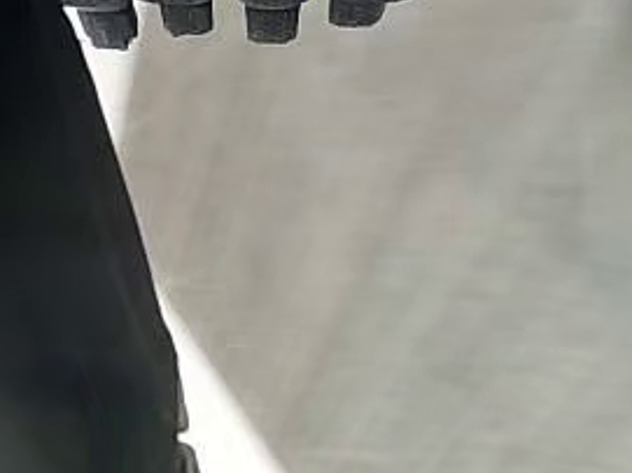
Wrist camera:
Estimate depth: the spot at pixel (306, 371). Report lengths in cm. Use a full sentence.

The range from the camera to the spot at pixel (306, 371) is 110.7 centimeters.

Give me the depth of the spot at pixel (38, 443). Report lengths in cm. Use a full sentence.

In camera coordinates, the spot at pixel (38, 443) has a depth of 6.0 centimeters.

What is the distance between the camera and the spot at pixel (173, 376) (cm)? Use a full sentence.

The distance between the lens and the spot at pixel (173, 376) is 8.0 centimeters.

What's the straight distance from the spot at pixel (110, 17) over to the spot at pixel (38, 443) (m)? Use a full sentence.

A straight line from the spot at pixel (110, 17) to the spot at pixel (38, 443) would be 0.086 meters long.

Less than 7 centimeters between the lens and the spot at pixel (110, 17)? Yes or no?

No.

